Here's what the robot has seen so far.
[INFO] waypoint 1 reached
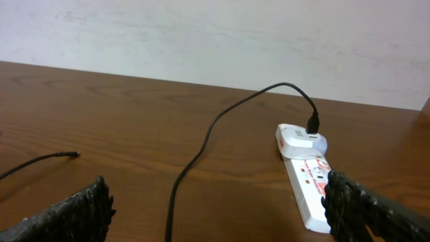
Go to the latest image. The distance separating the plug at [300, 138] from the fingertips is 28 cm.
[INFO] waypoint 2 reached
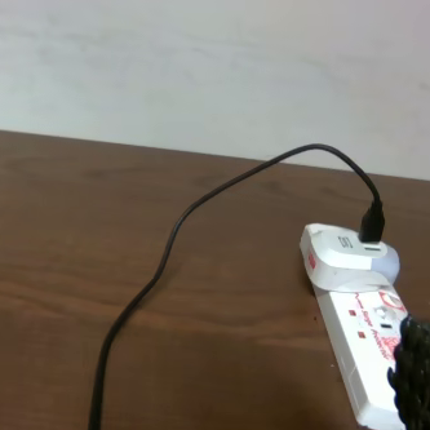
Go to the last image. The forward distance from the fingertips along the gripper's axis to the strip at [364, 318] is 19 cm.
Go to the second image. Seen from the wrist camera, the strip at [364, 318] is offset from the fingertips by 14 cm right.
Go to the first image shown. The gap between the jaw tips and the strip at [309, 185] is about 25 cm.
